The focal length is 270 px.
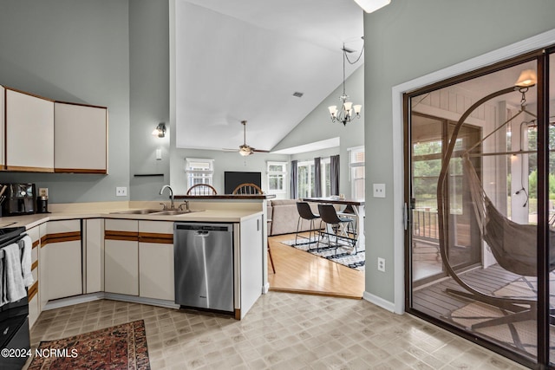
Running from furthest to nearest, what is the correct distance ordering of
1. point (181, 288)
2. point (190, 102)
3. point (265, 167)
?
point (265, 167), point (190, 102), point (181, 288)

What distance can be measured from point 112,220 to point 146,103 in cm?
152

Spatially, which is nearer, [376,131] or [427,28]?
[427,28]

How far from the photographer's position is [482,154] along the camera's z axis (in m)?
1.90

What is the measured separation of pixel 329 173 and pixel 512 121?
7.16 metres

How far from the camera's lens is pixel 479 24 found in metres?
1.83

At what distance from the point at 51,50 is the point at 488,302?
4742 mm

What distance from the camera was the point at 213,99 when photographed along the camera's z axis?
6438 mm

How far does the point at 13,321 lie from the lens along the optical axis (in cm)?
162

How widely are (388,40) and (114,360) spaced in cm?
330

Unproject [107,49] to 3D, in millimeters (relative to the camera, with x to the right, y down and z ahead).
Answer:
(-2066, -1640, 3252)

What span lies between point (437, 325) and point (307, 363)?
1.16 m

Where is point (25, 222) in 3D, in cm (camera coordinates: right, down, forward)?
(-203, 30, 216)

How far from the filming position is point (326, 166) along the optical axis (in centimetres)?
911

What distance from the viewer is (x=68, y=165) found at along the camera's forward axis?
2855mm

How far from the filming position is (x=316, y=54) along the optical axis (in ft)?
18.9

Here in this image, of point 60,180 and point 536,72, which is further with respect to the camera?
point 60,180

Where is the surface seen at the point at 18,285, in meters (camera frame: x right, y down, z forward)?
(-1.52, 0.59, 1.57)

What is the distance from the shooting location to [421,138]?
7.48 feet

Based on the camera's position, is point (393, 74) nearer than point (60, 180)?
Yes

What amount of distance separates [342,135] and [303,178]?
3251 mm

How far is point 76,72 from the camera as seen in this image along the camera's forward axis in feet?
10.1

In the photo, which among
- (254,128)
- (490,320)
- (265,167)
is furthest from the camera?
(265,167)
